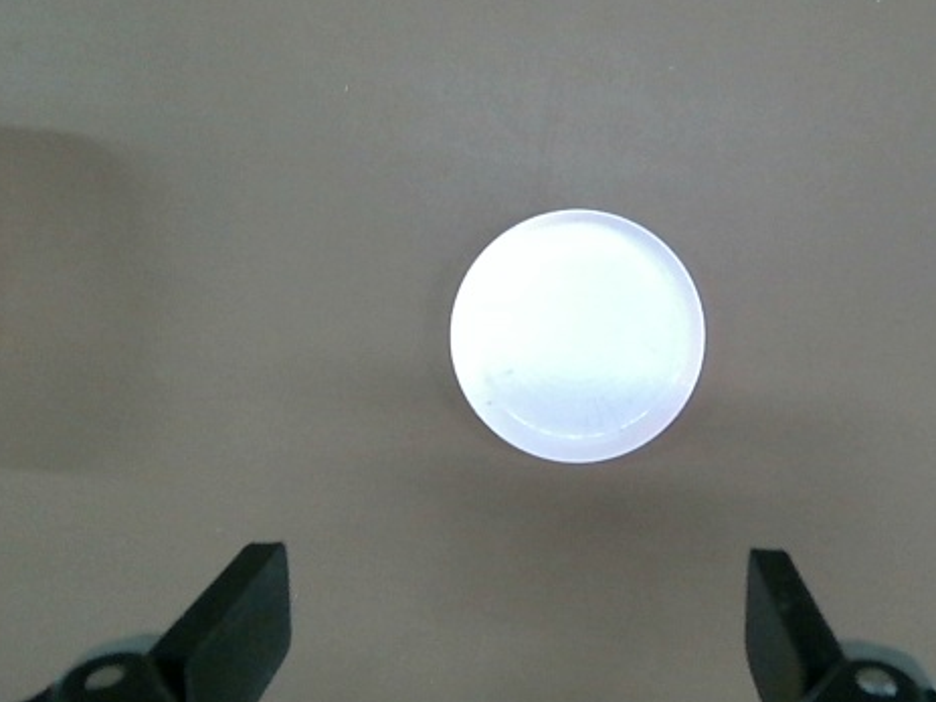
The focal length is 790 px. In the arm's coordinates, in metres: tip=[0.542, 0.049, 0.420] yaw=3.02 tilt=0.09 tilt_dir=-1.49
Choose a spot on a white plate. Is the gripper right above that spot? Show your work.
White plate: at (579, 338)
Going straight down, the gripper lands at: (567, 346)
Gap right in the picture: about 0.008 m
Gap up in the picture: about 0.005 m
Picture right, in the arm's axes = (cos(yaw), sin(yaw)) = (cos(3.02), sin(3.02)) = (-0.993, 0.121)
Picture up, in the arm's axes = (-sin(yaw), cos(yaw)) = (-0.121, -0.993)
Move = gap right * picture right + gap up * picture up = 0.008 * (-0.993, 0.121) + 0.005 * (-0.121, -0.993) = (-0.009, -0.004) m
Goal = tip + move = (0.542, 0.049) + (-0.009, -0.004) = (0.533, 0.045) m
Length of the move = sqrt((-0.009)^2 + (-0.004)^2) = 0.010 m
Lined up (within 0.02 m)? 0.010 < 0.02, so yes
